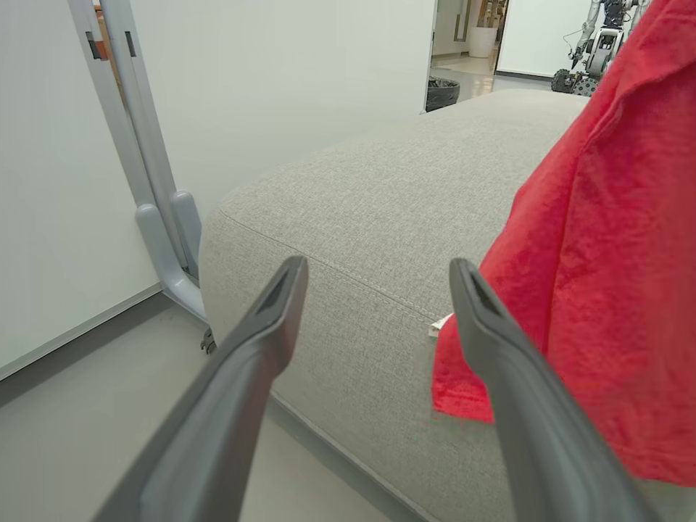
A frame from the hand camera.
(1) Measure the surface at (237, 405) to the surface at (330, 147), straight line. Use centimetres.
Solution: 49.3 cm.
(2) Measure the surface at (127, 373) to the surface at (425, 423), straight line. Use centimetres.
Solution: 55.6 cm.
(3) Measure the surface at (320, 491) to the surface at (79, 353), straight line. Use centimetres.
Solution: 50.0 cm.
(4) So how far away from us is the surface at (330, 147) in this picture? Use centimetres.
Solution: 52.0 cm.
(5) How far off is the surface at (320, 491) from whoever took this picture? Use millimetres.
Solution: 468 mm.
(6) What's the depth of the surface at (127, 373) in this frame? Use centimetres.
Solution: 61.9 cm.
